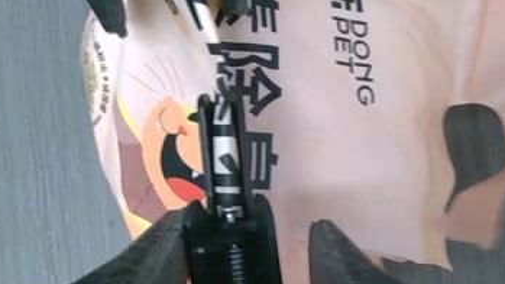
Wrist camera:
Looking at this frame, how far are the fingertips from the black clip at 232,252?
11mm
